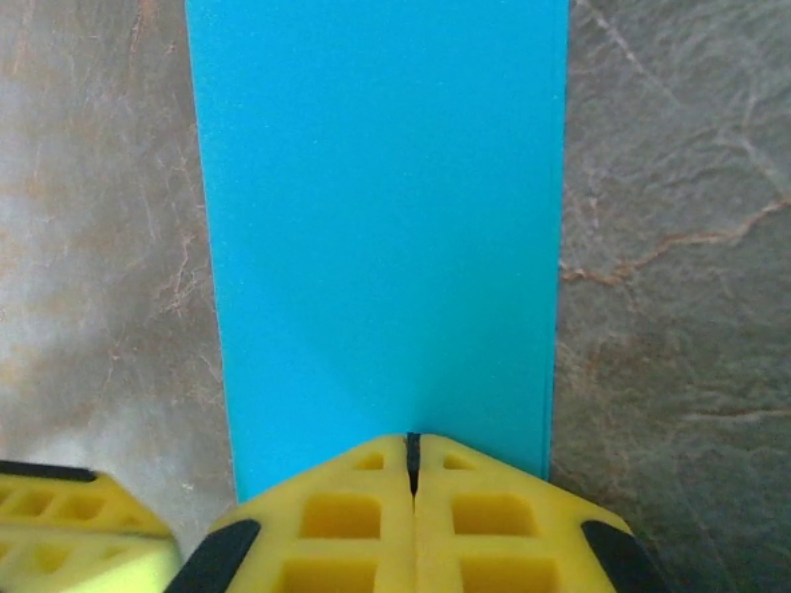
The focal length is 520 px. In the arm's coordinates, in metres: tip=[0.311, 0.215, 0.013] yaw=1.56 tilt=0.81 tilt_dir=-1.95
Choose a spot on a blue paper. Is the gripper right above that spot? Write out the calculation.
Blue paper: pixel (380, 87)
Where the gripper would land: (427, 461)
Error right in the picture ≈ -0.009 m
Error up in the picture ≈ 0.065 m
Picture right, in the arm's axes = (cos(yaw), sin(yaw)) = (cos(1.56), sin(1.56)) = (0.011, 1.000)
Picture up, in the arm's axes = (-sin(yaw), cos(yaw)) = (-1.000, 0.011)
Move = error right × picture right + error up × picture up = -0.009 × (0.011, 1.000) + 0.065 × (-1.000, 0.011) = (-0.065, -0.008) m
Target = tip + move = (0.311, 0.215) + (-0.065, -0.008) = (0.246, 0.207) m
Length of the move = √((-0.065)² + (-0.008)²) = 0.065 m
Lined up (within 0.02 m)? 0.065 ≥ 0.02, so no
